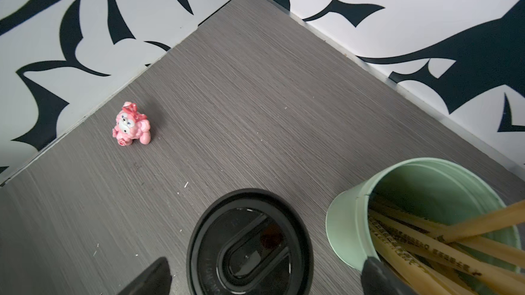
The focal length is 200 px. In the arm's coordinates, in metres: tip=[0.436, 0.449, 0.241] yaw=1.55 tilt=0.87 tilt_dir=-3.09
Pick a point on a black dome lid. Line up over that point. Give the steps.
Black dome lid: at (249, 258)
Going straight down, the gripper lands at: (275, 260)
Gap right in the image ≈ -0.017 m
Gap up in the image ≈ 0.001 m
Image right, in the arm's axes = (cos(yaw), sin(yaw)) = (cos(1.55), sin(1.55)) = (0.021, 1.000)
Image up, in the arm's axes = (-sin(yaw), cos(yaw)) = (-1.000, 0.021)
Move = gap right × image right + gap up × image up = -0.017 × (0.021, 1.000) + 0.001 × (-1.000, 0.021) = (-0.001, -0.017) m
Target = tip + move = (0.436, 0.449) + (-0.001, -0.017) = (0.435, 0.432) m
Distance to move = √((-0.001)² + (-0.017)²) = 0.017 m
Lined up to begin with (within 0.02 m)? 0.017 < 0.02, so yes
